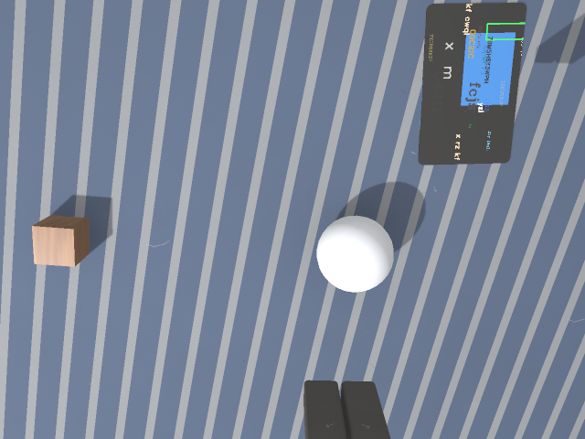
Give me the difference in range between the spot at pixel (582,244) and the ball near (355,253), the first being farther.
Answer:
4.8 centimetres
Give me the difference in range between the spot at pixel (169,405) and the spot at pixel (65,145), the first being farther.
Answer:
4.9 centimetres
Estimate depth: the card near (470,82).
Answer:
26.1 centimetres
